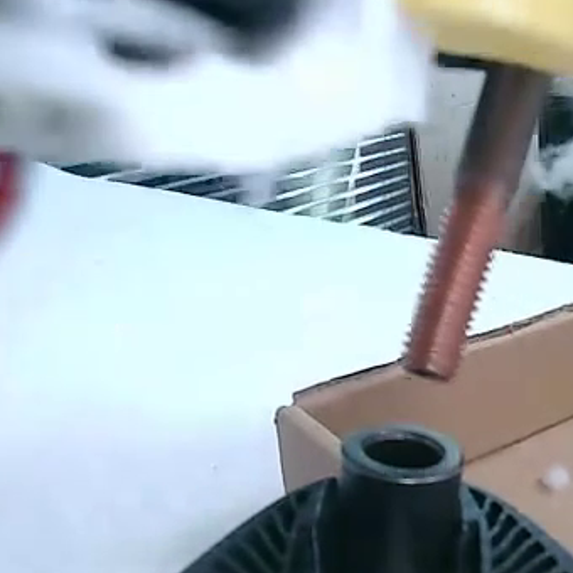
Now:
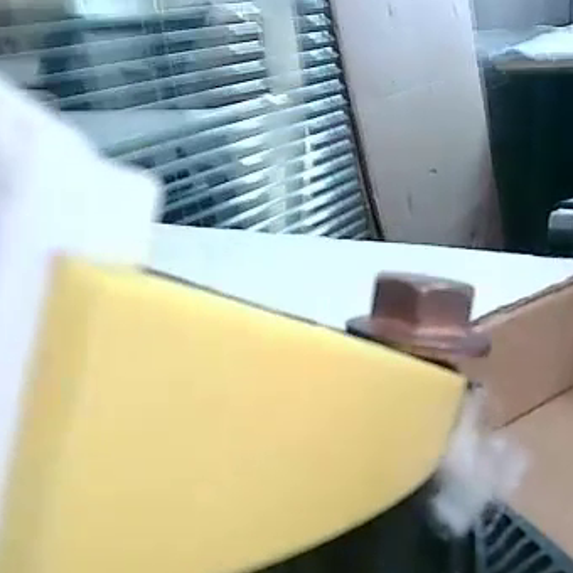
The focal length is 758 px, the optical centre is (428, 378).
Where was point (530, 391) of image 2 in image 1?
out of view
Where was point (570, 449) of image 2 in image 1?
out of view
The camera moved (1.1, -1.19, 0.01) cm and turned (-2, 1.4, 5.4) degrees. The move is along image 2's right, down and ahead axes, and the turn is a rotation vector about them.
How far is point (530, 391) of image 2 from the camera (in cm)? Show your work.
In image 1: out of view, so can't triangulate
Depth ≈ 24.0 cm
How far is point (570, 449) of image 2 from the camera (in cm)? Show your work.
In image 1: out of view, so can't triangulate
Depth ≈ 22.5 cm
